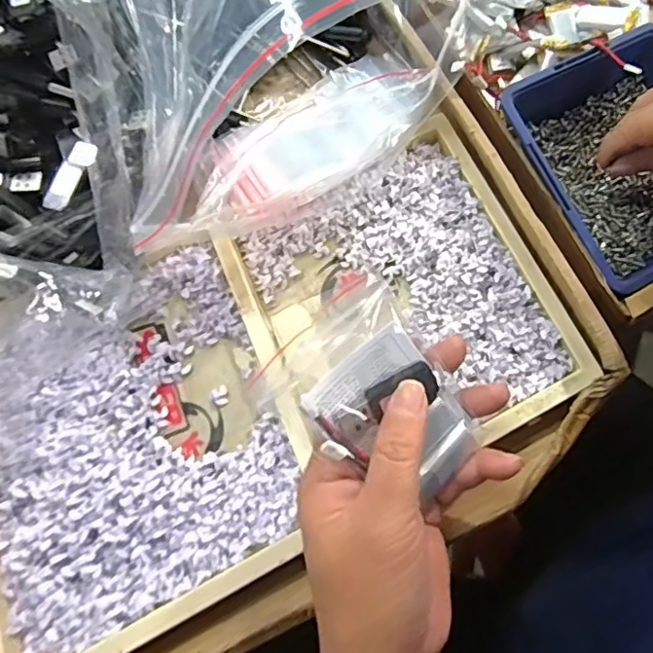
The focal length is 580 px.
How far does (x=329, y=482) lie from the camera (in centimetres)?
25.9

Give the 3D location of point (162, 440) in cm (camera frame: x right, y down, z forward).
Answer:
(-8.4, 5.7, 36.3)

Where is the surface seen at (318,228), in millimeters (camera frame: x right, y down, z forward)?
(-3, -64, 369)

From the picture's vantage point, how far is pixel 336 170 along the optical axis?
0.350 meters

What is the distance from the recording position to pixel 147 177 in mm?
338

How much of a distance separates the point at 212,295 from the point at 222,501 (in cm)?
11.3

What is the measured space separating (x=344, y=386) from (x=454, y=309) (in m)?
0.115

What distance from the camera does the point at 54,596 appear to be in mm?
344

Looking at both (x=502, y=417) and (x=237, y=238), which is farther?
(x=237, y=238)

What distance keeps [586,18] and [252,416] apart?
1.110ft

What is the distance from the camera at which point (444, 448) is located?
0.269 m

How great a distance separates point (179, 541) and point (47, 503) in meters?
0.068

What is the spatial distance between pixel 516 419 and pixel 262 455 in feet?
0.455

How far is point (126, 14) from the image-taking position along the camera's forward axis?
0.328 m

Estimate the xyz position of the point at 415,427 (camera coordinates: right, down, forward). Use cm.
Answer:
(3.8, 3.9, 24.5)

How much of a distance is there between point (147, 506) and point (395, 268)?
0.589 ft

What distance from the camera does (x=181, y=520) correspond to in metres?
0.345

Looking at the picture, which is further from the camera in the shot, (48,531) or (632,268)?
(48,531)

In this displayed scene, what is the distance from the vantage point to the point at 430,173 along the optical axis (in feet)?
1.151

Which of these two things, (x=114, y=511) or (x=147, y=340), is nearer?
(x=114, y=511)

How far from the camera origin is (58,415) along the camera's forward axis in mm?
367
